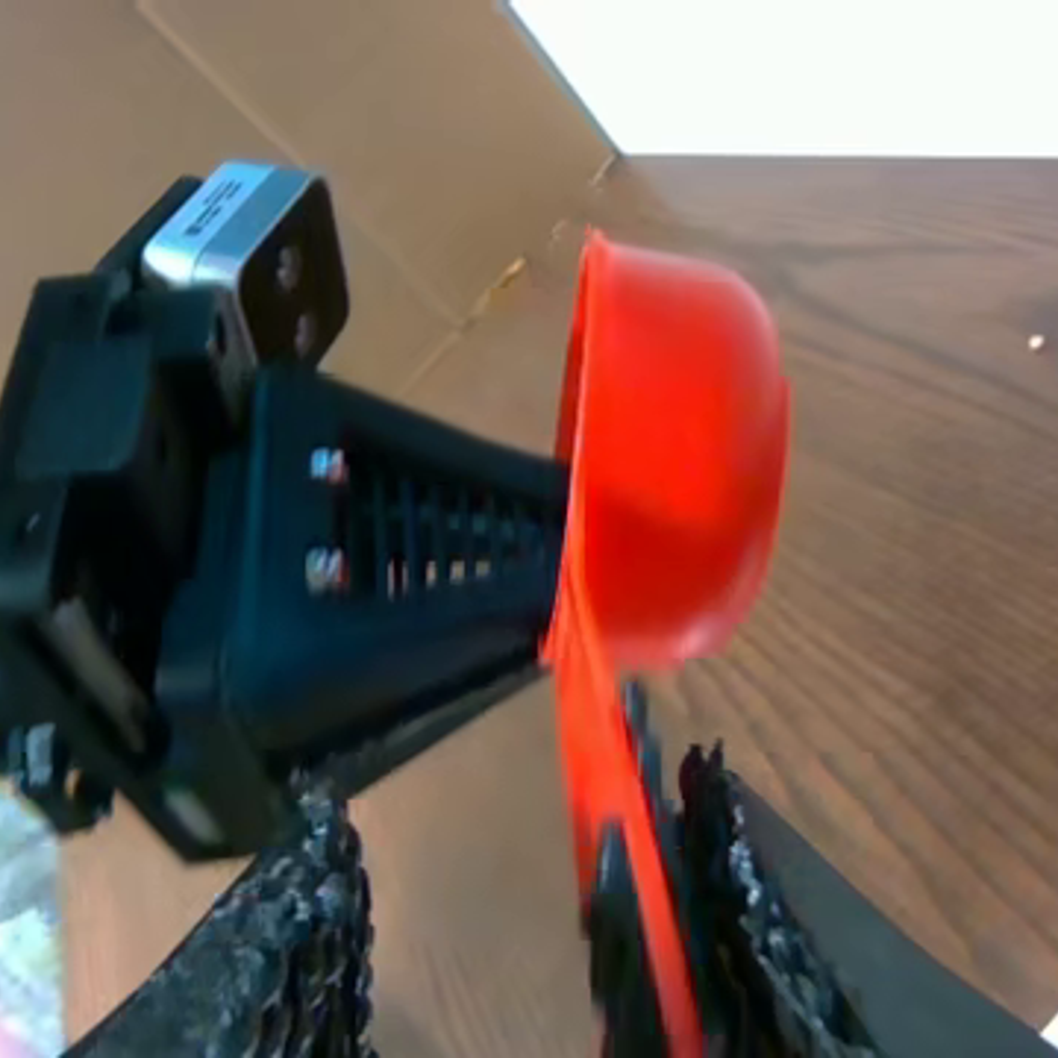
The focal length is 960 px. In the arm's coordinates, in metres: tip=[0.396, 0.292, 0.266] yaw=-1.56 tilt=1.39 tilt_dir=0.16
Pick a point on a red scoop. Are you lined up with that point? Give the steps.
Red scoop: at (680, 442)
Spot straight below the gripper: below the picture
Error right in the picture ~ 0.031 m
Error up in the picture ~ 0.050 m
Picture right, in the arm's axes = (cos(yaw), sin(yaw)) = (cos(-1.56), sin(-1.56)) = (0.011, -1.000)
Picture up, in the arm's axes = (-sin(yaw), cos(yaw)) = (1.000, 0.011)
Move = error right * picture right + error up * picture up = 0.031 * (0.011, -1.000) + 0.050 * (1.000, 0.011) = (0.050, -0.030) m
Target = tip + move = (0.396, 0.292) + (0.050, -0.030) = (0.446, 0.262) m
Distance to move = sqrt(0.050**2 + (-0.030)**2) = 0.058 m
Lined up (within 0.02 m)? 0.058 >= 0.02, so no
